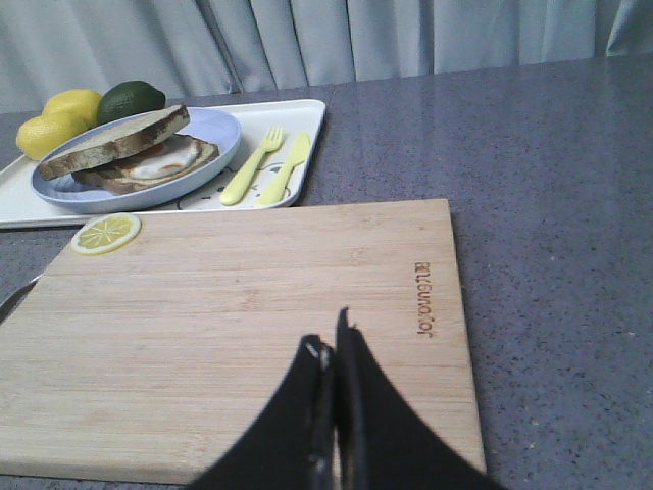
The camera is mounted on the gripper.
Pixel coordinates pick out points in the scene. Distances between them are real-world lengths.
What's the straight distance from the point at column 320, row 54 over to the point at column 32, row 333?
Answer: 531 mm
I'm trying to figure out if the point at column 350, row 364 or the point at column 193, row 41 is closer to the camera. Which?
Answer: The point at column 350, row 364
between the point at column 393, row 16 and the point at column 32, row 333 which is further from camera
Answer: The point at column 393, row 16
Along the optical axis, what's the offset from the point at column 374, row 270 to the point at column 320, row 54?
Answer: 364 mm
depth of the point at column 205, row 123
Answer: 658 mm
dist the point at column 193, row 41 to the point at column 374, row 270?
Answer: 546 mm
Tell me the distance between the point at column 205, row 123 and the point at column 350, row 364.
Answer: 609 mm
